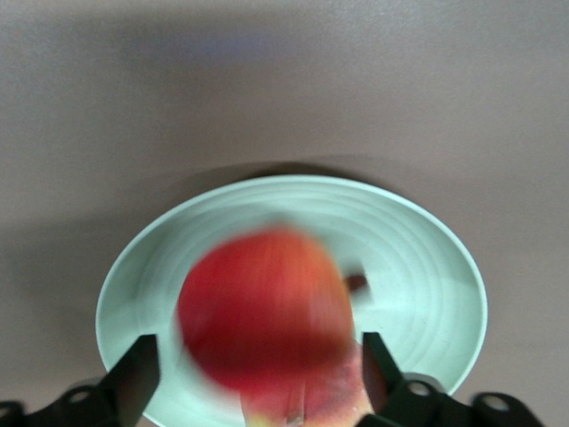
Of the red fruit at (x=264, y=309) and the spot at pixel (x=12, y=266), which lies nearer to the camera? The red fruit at (x=264, y=309)
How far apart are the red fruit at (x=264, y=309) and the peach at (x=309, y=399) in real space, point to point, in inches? Around 2.0 inches
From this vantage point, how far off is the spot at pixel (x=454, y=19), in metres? Around 0.153 metres
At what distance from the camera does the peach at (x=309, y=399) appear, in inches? Around 6.5 inches
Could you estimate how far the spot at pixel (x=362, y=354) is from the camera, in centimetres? Around 14.7 centimetres
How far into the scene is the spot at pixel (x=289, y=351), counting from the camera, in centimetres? Around 14.8 centimetres
